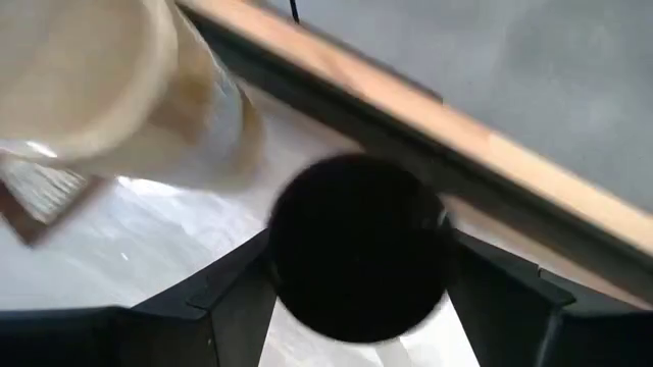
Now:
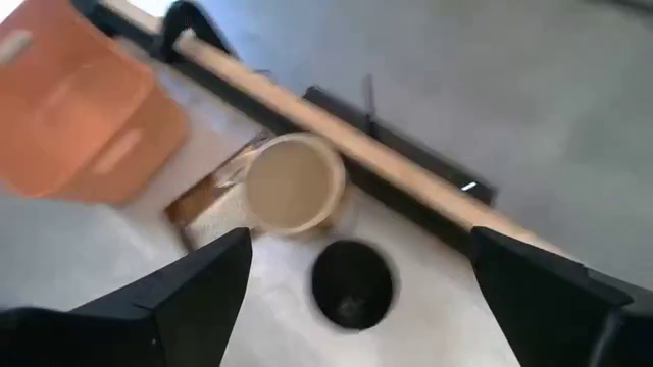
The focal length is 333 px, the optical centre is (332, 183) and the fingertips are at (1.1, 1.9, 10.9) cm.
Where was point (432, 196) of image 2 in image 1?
[365, 89]
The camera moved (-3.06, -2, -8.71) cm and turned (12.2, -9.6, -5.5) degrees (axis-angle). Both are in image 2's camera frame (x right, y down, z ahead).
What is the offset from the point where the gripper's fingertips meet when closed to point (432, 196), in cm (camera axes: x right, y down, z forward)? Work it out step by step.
Same point in image 1: (365, 89)
Lens distortion: small
Corrected for the turn = (365, 89) rotated by (-12.2, 9.6, 5.5) degrees = (426, 167)
Disparity in y = 167 - 196 = -29 px
Pixels from centre = 167 - 183 = -16 px
Depth = (focal length * move down - pixels from centre * move ahead) / disparity = (333 * (-2) - (-16) * (-8.71)) / (-29) = (-666 - 139.36) / (-29) = -805.36 / (-29) = 27.8 cm
Right of the camera = (x - centre x) * depth / focal length = (432 - 332) * 27.8 / 333 = 8.3 cm
Down from the camera = (y - centre y) * depth / focal length = (196 - 183) * 27.8 / 333 = 1.1 cm
From the fingertips = (right, down, depth) - fingertips = (8.3, 1.1, 27.8) - (1.1, 1.9, 10.9) = (7.2, -0.8, 16.9) cm
Between the fingers? no
